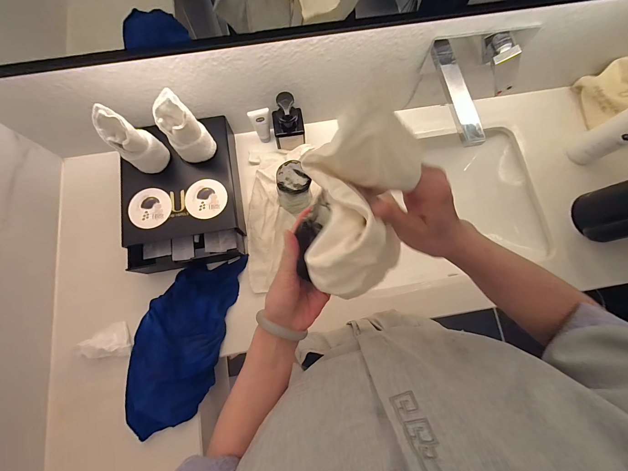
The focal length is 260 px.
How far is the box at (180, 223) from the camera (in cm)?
56.7
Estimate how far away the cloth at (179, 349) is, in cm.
52.7
